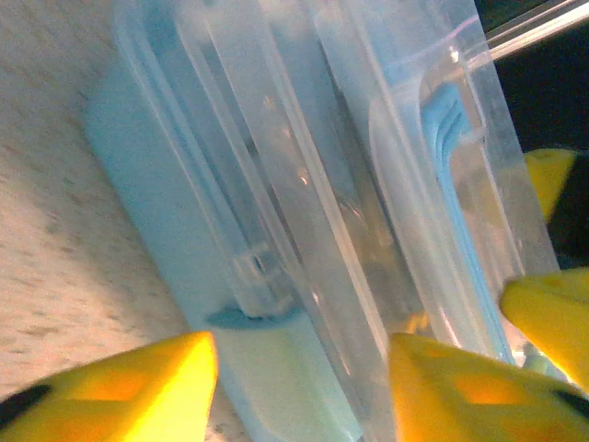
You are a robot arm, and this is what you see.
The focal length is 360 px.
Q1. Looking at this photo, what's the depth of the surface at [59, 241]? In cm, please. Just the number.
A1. 14

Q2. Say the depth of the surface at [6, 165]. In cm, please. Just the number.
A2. 13

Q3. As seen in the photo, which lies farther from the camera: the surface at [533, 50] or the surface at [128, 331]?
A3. surface at [533, 50]

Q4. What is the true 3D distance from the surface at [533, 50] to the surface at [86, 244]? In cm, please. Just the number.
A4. 77

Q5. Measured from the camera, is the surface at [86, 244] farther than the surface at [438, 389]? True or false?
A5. True.

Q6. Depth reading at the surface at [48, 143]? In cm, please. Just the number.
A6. 14

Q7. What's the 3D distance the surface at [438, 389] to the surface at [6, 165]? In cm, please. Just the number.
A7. 16

